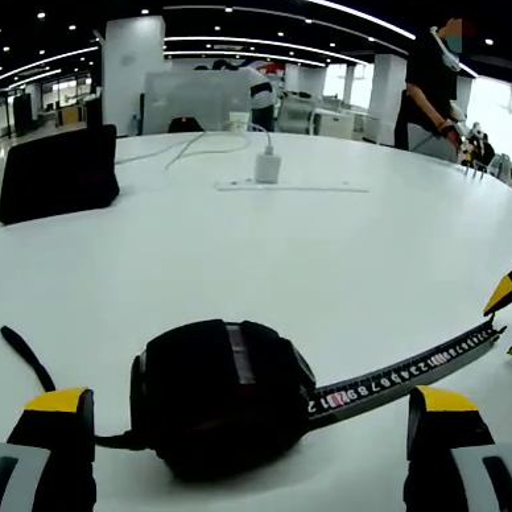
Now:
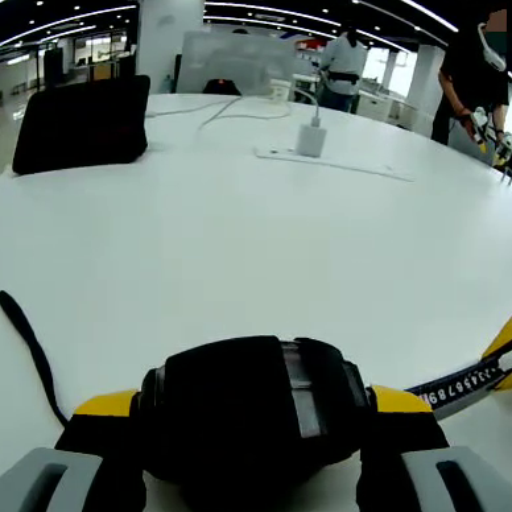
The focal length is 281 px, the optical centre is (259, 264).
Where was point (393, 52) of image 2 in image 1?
[351, 66]
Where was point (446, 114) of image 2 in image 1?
[406, 120]
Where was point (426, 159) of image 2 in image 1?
[387, 168]
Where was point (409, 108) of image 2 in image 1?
[372, 120]
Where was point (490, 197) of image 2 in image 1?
[456, 194]
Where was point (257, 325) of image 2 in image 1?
hidden
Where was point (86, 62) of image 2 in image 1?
[54, 107]
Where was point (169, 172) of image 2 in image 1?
[140, 212]
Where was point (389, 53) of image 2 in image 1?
[347, 67]
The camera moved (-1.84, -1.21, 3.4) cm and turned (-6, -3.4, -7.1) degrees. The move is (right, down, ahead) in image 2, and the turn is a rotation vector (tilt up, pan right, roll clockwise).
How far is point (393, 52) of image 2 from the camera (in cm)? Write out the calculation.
Match in image 1: (351, 66)
Lens distortion: too large to triangulate
Estimated depth: about 441.4 cm
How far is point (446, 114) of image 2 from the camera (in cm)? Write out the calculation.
Match in image 1: (406, 120)
Lens distortion: too large to triangulate
Estimated depth: about 108.0 cm
